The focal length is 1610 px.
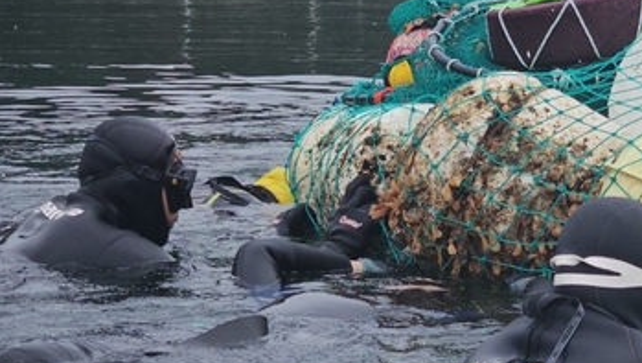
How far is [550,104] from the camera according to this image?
8775mm

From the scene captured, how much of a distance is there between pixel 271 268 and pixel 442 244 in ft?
3.41

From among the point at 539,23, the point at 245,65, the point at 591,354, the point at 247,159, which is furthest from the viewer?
the point at 245,65

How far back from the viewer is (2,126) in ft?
50.5

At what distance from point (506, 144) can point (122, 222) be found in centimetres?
209

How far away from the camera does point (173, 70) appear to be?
844 inches

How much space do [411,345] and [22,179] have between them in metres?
5.54

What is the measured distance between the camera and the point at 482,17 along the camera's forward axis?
11.1 meters

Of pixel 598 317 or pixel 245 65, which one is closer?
pixel 598 317

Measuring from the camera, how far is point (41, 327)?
7.41 meters

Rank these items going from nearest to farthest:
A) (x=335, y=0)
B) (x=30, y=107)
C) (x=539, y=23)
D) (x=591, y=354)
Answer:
(x=591, y=354) → (x=539, y=23) → (x=30, y=107) → (x=335, y=0)

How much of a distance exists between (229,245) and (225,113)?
23.7ft

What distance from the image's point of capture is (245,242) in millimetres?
9356

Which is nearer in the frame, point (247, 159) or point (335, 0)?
point (247, 159)

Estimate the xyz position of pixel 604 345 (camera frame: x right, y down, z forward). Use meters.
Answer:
(1.01, 0.58, 5.72)

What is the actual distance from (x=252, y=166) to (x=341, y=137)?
10.1 feet

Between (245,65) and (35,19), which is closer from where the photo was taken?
(245,65)

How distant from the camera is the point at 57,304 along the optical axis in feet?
25.8

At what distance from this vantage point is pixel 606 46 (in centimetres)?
1001

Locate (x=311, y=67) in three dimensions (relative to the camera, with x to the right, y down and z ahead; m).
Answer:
(-0.13, -1.58, 22.43)

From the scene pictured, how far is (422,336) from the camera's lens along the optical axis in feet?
24.1

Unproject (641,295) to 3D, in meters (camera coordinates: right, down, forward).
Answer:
(1.13, 0.40, 5.69)

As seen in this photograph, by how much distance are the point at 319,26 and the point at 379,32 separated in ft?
5.19
